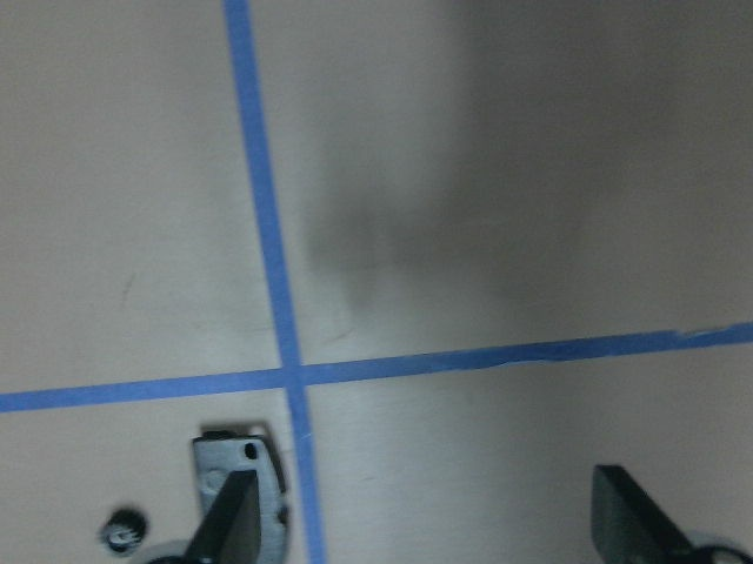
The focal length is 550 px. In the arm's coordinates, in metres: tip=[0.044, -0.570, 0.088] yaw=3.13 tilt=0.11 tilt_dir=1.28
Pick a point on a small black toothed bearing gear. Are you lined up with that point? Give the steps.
Small black toothed bearing gear: pixel (124, 531)
Spot straight below the gripper: (413, 360)
Offset right in the picture ≈ -0.147 m
Offset up in the picture ≈ -0.089 m
Picture right, in the arm's axes = (cos(yaw), sin(yaw)) = (cos(3.13), sin(3.13)) = (-1.000, 0.012)
Picture up, in the arm's axes = (-sin(yaw), cos(yaw)) = (-0.012, -1.000)
Move = offset right × picture right + offset up × picture up = -0.147 × (-1.000, 0.012) + (-0.089) × (-0.012, -1.000) = (0.148, 0.087) m
Target = tip + move = (0.044, -0.570) + (0.148, 0.087) = (0.192, -0.483) m
Length of the move = √(0.148² + 0.087²) = 0.172 m
Lined up (within 0.02 m)? 0.172 ≥ 0.02, so no
